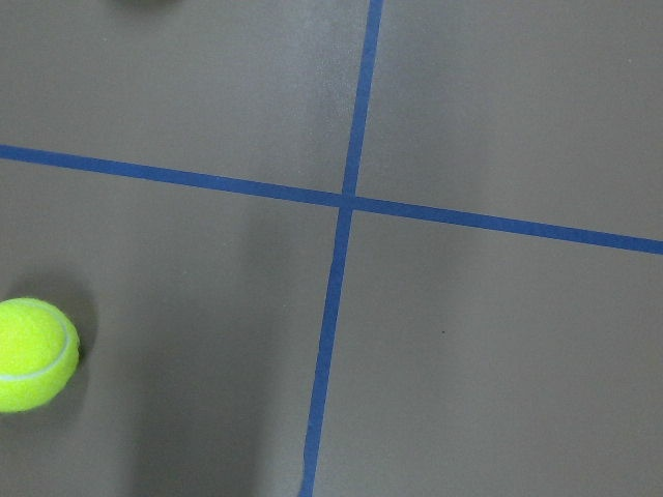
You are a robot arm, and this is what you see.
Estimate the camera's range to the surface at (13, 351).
Around 0.273 meters.
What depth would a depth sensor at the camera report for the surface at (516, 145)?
Around 0.362 meters.
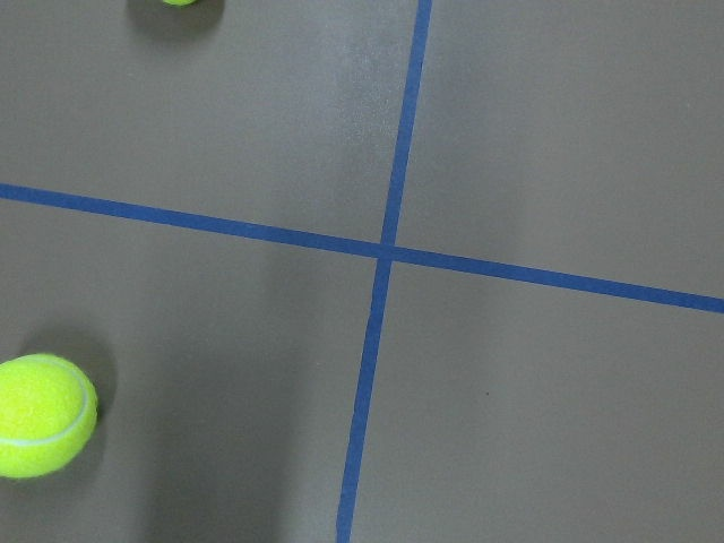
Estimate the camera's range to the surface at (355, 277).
Around 0.358 meters.
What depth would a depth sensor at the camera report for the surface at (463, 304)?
Around 0.359 meters.
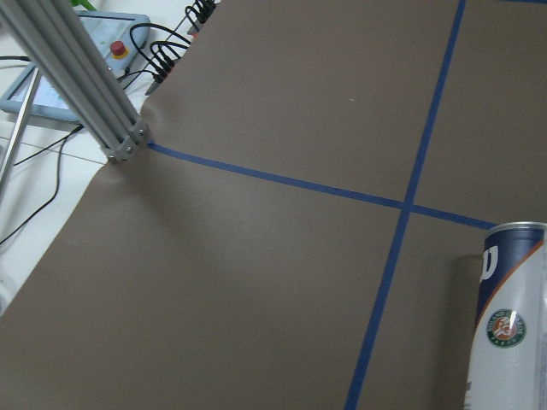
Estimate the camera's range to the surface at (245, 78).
Around 0.550 meters.
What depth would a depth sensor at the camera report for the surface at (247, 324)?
Around 0.389 meters.
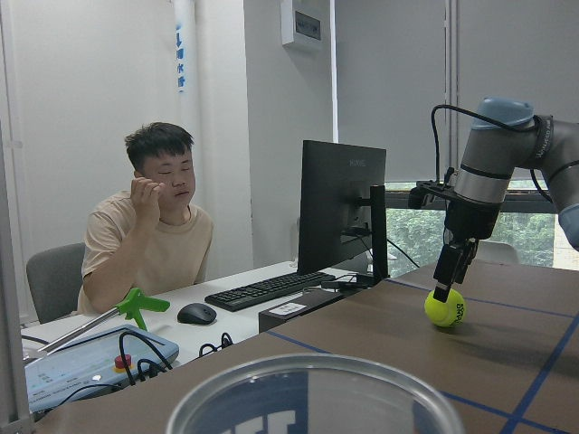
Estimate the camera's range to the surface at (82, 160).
Around 2.309 meters.
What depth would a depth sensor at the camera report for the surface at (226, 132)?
Around 2.408 meters.
